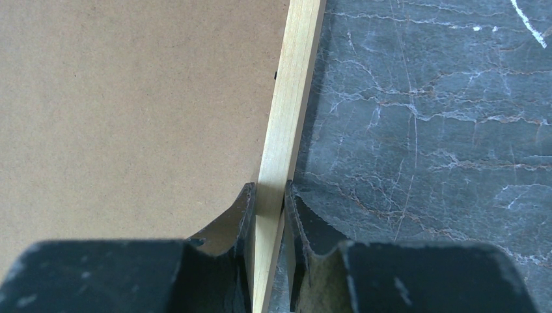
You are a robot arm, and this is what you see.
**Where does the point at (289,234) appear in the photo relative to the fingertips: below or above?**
In the photo, the point at (289,234) is below the fingertips.

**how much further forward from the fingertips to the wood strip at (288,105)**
0.029 meters from the fingertips.

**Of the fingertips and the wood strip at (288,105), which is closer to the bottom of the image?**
The fingertips are nearer the bottom of the image than the wood strip at (288,105).

